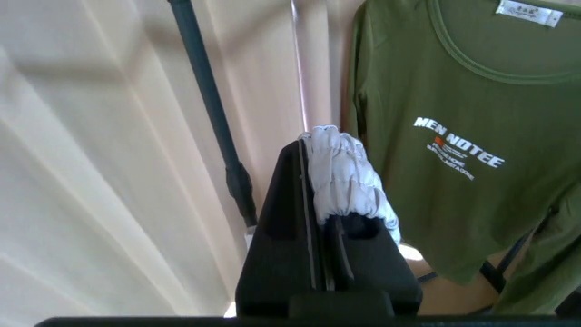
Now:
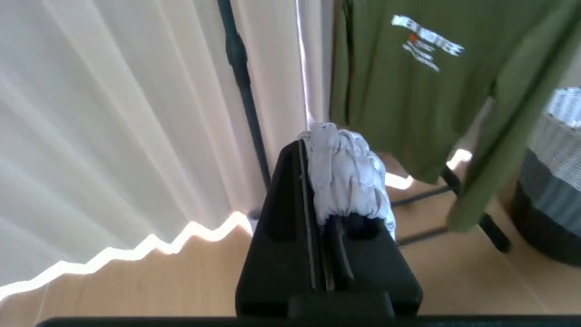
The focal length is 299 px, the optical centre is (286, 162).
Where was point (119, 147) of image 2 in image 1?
[99, 257]
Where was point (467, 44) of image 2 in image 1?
[508, 157]
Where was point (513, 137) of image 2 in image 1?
[577, 262]
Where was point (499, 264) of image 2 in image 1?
out of view
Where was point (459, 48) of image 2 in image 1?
[499, 160]
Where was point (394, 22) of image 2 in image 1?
[416, 123]
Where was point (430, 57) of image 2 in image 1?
[462, 164]
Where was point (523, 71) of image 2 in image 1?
out of view
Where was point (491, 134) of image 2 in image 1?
[546, 255]
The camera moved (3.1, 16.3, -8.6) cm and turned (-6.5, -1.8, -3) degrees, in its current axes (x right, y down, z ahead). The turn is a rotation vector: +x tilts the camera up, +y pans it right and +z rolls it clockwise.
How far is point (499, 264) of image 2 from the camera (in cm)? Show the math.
Same point in image 1: out of view, so can't triangulate
Estimated depth ≈ 95.8 cm
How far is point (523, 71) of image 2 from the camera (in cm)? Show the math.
Same point in image 1: out of view, so can't triangulate
Estimated depth ≈ 43.9 cm
